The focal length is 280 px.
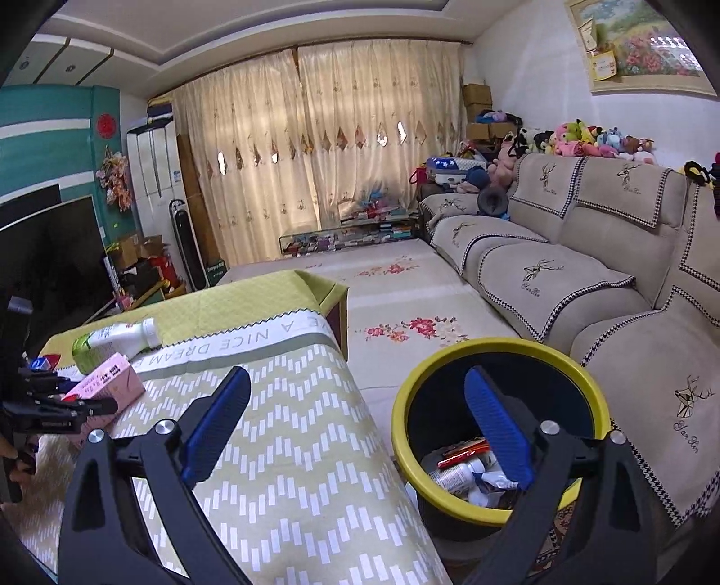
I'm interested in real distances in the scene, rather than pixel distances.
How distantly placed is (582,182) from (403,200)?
6.087 feet

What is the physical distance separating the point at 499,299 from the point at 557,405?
93.2 centimetres

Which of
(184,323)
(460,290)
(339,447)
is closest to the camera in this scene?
(339,447)

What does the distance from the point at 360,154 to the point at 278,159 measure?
839mm

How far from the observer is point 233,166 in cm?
243.7

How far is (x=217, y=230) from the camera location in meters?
2.68

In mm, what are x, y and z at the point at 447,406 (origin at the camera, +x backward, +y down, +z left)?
(-332, 147, -121)

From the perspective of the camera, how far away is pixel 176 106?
6.592 feet

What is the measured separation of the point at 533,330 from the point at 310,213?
249.5 cm

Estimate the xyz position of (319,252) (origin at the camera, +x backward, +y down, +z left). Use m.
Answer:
(-2.543, -0.392, 0.346)

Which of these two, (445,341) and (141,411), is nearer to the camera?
(141,411)

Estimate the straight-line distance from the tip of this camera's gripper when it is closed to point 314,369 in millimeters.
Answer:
140

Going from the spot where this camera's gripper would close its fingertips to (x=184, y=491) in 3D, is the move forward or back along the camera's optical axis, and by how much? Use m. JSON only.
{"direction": "back", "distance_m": 0.085}

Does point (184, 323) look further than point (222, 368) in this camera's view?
Yes

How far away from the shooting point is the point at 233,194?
8.389ft

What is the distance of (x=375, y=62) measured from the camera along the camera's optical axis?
6.713 feet

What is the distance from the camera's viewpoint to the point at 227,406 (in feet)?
0.31

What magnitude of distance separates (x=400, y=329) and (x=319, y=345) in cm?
98.4

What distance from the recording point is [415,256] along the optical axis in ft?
6.83

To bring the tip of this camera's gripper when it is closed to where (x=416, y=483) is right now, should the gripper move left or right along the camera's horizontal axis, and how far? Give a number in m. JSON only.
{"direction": "right", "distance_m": 0.047}

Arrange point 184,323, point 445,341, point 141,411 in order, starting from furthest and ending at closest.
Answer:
point 445,341
point 184,323
point 141,411

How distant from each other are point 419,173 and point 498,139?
0.85 metres

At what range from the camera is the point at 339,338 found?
589 mm

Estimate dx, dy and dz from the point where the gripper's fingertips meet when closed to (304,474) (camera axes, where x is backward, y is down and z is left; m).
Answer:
(-0.029, 0.087, 0.037)

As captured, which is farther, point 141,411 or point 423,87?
point 423,87

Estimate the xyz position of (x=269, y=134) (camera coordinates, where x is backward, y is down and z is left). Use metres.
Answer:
(-2.375, -1.627, 0.890)

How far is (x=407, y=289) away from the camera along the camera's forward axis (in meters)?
1.59
